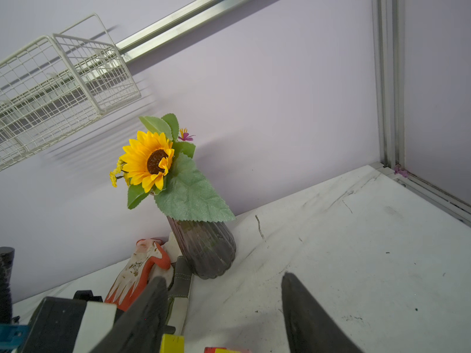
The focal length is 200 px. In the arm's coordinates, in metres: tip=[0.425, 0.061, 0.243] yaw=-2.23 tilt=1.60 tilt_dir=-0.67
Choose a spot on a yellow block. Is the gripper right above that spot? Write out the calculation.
Yellow block: pixel (172, 342)
Where the gripper would land: below the image
Gap right in the image ≈ -0.109 m
Gap up in the image ≈ 0.056 m
Image right, in the arm's axes = (cos(yaw), sin(yaw)) = (cos(-2.23), sin(-2.23)) = (-0.612, -0.790)
Image up, in the arm's axes = (-sin(yaw), cos(yaw)) = (0.790, -0.612)
Move = gap right * image right + gap up * image up = -0.109 * (-0.612, -0.790) + 0.056 * (0.790, -0.612) = (0.111, 0.052) m
Goal = tip + move = (0.425, 0.061) + (0.111, 0.052) = (0.536, 0.113) m
Distance to move = sqrt(0.111^2 + 0.052^2) = 0.123 m
Lined up (within 0.02 m)? 0.123 >= 0.02, so no
